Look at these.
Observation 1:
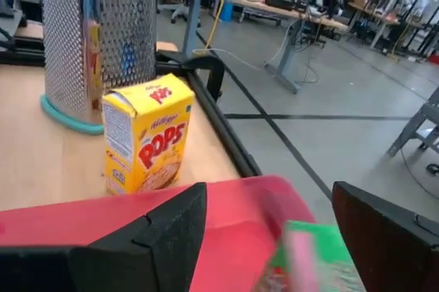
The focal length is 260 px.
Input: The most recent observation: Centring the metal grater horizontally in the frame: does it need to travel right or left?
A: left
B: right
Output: B
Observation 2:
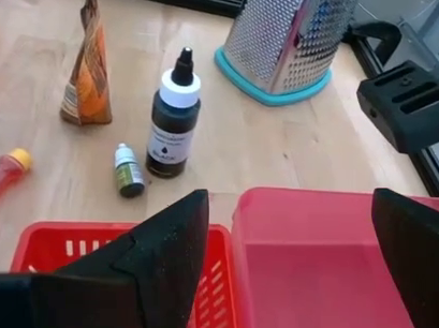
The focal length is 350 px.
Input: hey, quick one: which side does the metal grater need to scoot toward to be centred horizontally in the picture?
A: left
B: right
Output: A
